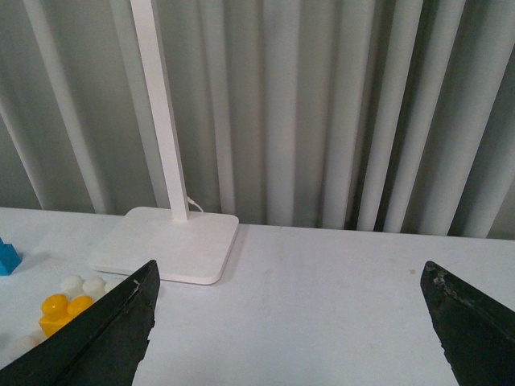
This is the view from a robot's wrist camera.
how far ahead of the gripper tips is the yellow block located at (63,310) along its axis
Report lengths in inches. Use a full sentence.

For the fingertips to be even with the yellow block located at (63,310), the arm must advance 7.9in.

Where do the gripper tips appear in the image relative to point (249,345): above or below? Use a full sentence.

The gripper tips appear above point (249,345) in the image.

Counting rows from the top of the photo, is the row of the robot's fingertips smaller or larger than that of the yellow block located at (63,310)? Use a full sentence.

The row number is smaller for the robot's fingertips.

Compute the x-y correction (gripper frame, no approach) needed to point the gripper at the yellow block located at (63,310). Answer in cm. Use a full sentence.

The sideways and vertical offset from the gripper's axis to the yellow block located at (63,310) is 25.5cm left and 25.7cm down.

